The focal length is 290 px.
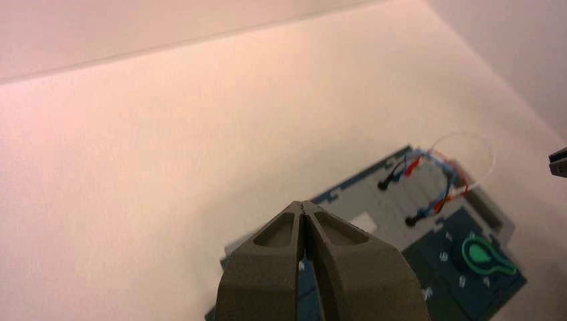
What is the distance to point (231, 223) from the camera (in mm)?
415

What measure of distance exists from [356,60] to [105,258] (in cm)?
56.5

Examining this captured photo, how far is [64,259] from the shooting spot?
366 millimetres

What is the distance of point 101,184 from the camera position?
417 mm

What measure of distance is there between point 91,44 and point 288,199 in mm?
424

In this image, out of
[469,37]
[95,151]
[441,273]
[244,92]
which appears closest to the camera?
[441,273]

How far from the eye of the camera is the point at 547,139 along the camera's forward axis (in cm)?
57.5

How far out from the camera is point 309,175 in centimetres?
46.8

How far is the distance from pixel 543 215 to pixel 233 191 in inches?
20.66

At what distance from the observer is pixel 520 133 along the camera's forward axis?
57.3 centimetres

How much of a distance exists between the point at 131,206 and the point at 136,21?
317 mm

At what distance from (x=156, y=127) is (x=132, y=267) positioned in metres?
0.218

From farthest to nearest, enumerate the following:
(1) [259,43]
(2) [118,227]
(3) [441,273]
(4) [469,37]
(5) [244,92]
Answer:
(4) [469,37] > (1) [259,43] > (5) [244,92] > (2) [118,227] > (3) [441,273]

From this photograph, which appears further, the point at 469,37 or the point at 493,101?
the point at 469,37

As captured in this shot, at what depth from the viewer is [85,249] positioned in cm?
37.5

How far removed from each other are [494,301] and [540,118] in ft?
1.560

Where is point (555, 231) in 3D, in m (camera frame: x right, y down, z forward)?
(0.454, 0.117, 0.478)

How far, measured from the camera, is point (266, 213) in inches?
16.89

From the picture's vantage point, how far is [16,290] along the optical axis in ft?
1.131

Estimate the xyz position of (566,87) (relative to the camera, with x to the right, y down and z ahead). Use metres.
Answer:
(0.549, -0.143, 0.555)

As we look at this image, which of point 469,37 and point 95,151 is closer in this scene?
point 95,151

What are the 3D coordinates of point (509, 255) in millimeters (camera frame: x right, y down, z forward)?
(283, 118, 357)
